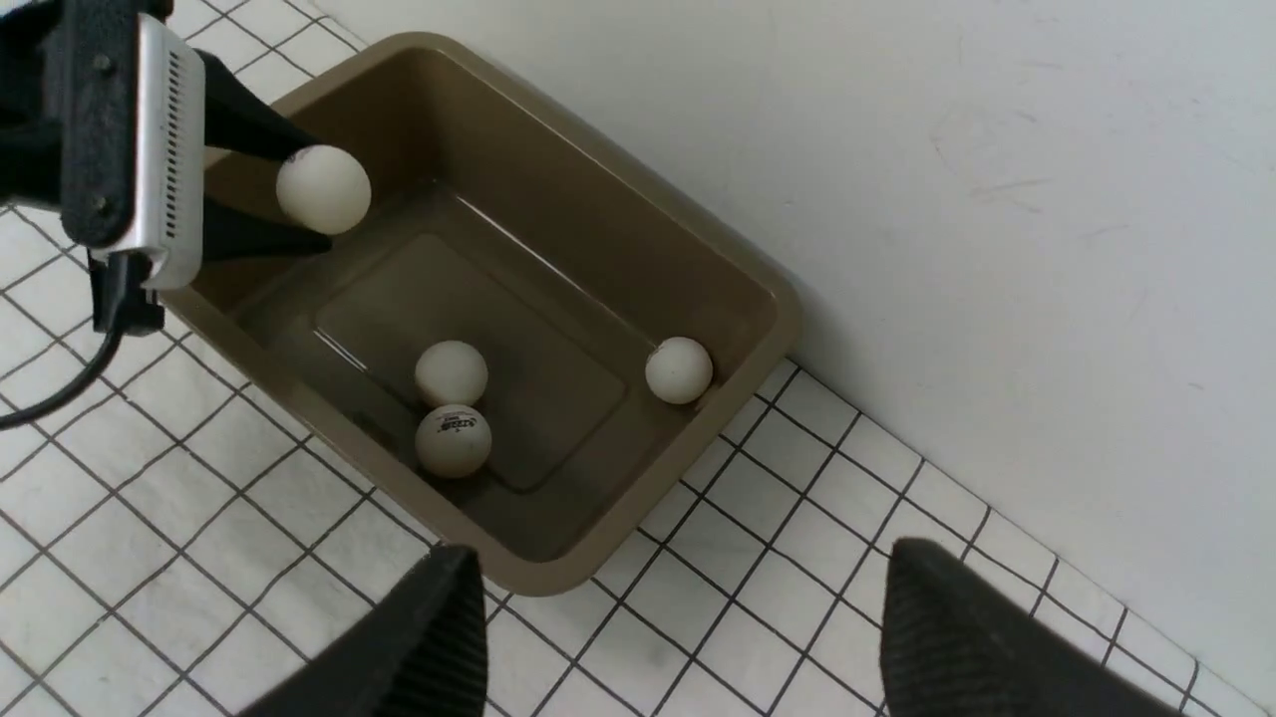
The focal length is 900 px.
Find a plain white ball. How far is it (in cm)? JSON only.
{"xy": [321, 182], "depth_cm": 40.5}
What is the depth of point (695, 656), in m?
0.481
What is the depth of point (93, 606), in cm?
43.8
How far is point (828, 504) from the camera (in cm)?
54.2
